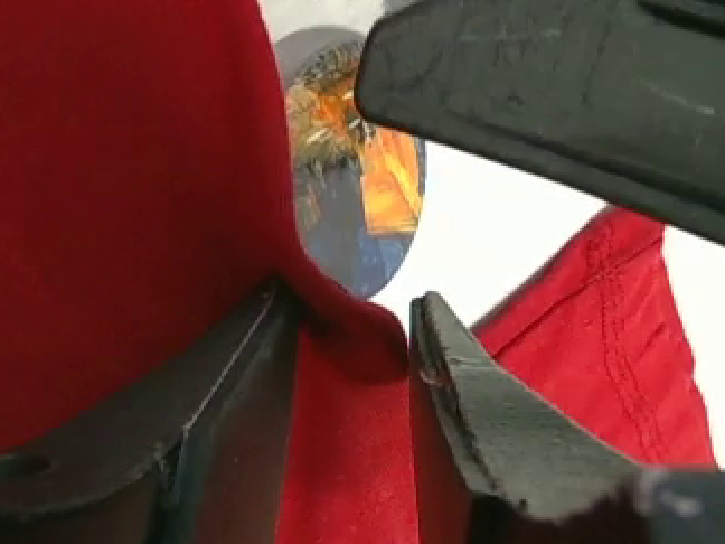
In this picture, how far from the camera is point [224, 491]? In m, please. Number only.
0.092
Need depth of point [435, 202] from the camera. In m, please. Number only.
0.173
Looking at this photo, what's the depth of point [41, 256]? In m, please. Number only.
0.112
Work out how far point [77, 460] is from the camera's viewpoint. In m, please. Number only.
0.077
